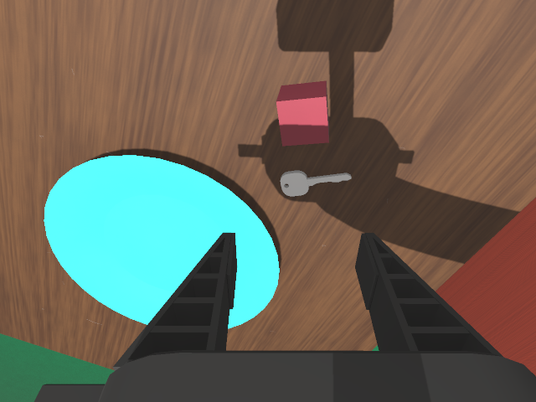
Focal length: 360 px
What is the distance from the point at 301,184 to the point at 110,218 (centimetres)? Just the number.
18.3
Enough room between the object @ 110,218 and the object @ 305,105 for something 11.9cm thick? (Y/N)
N
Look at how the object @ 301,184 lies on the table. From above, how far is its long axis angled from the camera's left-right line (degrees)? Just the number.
13
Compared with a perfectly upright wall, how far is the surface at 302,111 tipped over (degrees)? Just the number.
90
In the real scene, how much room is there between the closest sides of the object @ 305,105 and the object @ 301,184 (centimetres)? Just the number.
3.7
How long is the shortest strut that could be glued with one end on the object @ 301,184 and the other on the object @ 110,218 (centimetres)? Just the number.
2.9
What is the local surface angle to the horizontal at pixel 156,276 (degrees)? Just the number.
0
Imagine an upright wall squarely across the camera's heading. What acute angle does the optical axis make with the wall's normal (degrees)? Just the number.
54
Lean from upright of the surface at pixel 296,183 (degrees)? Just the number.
90
